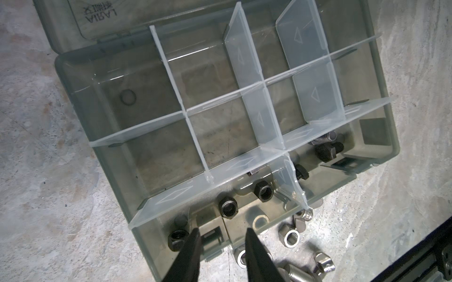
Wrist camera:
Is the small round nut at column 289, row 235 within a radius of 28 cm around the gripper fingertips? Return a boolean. True
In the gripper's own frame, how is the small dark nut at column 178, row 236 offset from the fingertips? Left: 4.7 cm, then down: 7.3 cm, then forward: 5.2 cm
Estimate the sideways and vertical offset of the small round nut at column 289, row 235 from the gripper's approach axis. Right: 9.3 cm, then down: 11.1 cm
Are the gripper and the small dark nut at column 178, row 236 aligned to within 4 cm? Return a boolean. False
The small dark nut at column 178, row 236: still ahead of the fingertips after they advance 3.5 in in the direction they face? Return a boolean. False
